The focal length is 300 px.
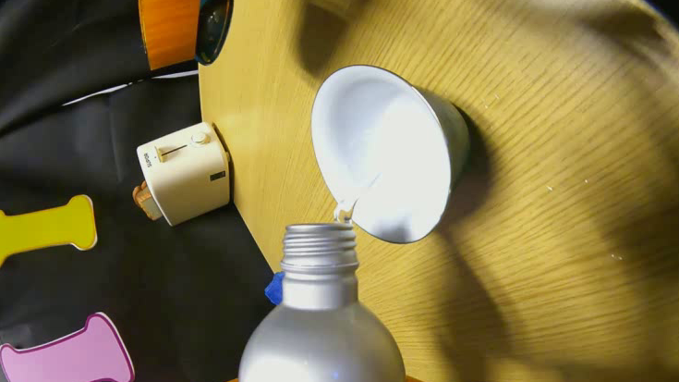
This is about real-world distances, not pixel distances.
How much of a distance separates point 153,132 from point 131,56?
0.791ft

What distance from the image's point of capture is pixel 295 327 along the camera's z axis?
77 mm

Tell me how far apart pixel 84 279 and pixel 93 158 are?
0.276 meters

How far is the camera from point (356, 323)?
3.16 inches

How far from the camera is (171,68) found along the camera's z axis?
21.69 inches

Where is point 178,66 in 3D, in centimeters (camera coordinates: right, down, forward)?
(-35.7, -35.0, 55.8)

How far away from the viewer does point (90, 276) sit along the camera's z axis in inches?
15.61

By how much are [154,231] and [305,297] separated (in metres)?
0.549

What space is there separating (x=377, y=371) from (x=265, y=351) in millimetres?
35

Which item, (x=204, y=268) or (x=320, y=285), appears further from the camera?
(x=204, y=268)

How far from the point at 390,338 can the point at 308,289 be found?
0.113 feet

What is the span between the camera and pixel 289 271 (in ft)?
0.286

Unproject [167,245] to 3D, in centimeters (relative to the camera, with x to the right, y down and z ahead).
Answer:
(-33.8, 10.9, 50.2)

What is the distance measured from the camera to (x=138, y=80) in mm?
509

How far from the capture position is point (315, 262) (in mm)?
85

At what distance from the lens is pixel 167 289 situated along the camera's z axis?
456 millimetres

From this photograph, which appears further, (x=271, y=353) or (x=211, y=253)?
(x=211, y=253)

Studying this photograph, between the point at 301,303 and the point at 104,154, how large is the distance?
2.010 ft

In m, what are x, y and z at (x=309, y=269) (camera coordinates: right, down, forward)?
(-0.009, 0.026, 0.084)

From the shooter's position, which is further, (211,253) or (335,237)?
(211,253)

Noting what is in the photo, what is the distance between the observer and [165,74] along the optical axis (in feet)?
1.815
